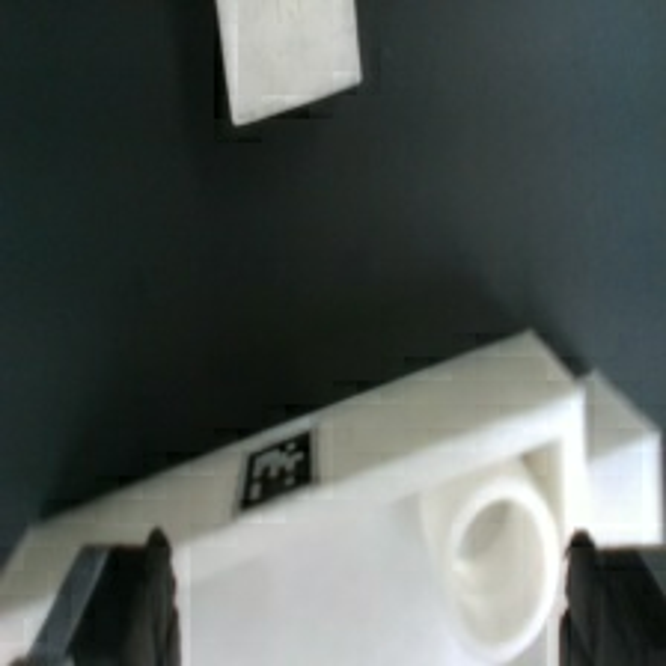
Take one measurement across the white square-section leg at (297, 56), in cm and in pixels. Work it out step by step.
True size ≈ 3.0 cm
Endpoints: (226, 63), (359, 50)
Size in pixels = √((359 − 226)² + (63 − 50)²) = 134 px
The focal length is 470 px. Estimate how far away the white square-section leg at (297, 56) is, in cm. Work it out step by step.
Depth = focal length × true size / size in pixels = 470 × 3.0 / 134 = 10.5 cm
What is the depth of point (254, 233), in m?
0.14
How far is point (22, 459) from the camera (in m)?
0.15
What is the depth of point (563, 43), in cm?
13.9
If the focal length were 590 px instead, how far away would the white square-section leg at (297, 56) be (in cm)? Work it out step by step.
Depth = focal length × true size / size in pixels = 590 × 3.0 / 134 = 13.2 cm
